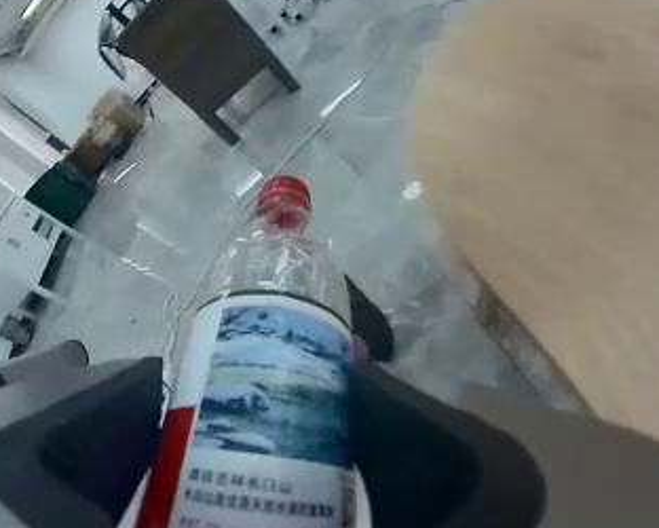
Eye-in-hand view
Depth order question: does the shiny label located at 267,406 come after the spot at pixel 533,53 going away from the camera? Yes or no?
no
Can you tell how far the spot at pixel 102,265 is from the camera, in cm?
around 171.4 cm
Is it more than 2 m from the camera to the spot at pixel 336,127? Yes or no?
no
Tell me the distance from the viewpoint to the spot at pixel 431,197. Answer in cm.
around 20.6 cm
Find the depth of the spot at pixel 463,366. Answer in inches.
around 22.0 in
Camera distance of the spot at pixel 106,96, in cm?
around 317.0 cm
